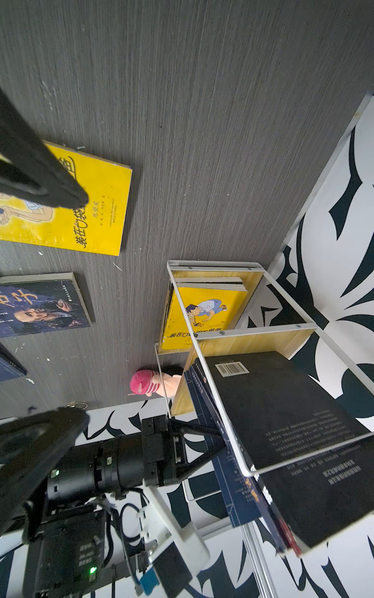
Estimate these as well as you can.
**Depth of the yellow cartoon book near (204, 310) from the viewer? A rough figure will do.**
47 centimeters

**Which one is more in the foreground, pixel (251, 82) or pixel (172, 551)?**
pixel (172, 551)

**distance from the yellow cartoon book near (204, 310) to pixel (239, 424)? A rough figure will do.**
27 centimeters

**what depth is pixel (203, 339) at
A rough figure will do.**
29 centimeters

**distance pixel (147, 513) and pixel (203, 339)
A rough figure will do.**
20 centimeters

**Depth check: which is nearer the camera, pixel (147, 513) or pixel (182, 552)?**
pixel (182, 552)

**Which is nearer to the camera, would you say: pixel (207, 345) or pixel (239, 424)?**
pixel (239, 424)

